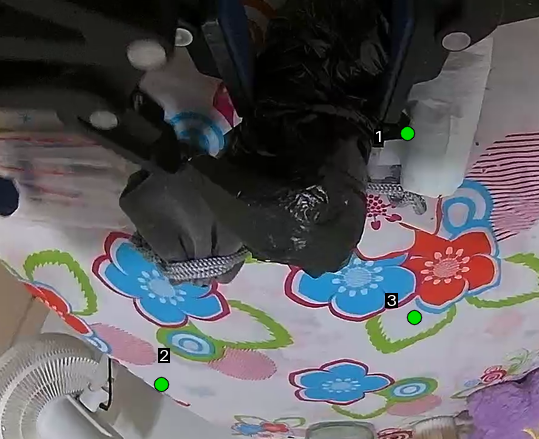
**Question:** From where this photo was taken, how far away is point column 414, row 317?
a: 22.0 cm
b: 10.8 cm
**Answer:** a: 22.0 cm

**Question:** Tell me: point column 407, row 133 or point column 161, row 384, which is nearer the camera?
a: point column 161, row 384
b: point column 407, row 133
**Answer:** b: point column 407, row 133

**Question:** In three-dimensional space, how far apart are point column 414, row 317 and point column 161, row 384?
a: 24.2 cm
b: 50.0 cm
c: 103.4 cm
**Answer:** a: 24.2 cm

